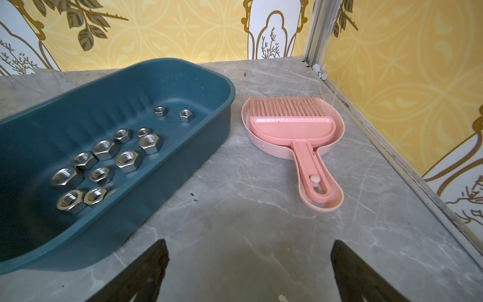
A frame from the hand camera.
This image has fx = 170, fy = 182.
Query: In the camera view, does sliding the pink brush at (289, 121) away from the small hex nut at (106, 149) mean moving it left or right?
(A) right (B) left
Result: A
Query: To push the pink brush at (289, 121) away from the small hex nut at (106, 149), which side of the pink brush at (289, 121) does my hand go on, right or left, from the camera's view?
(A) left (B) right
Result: A
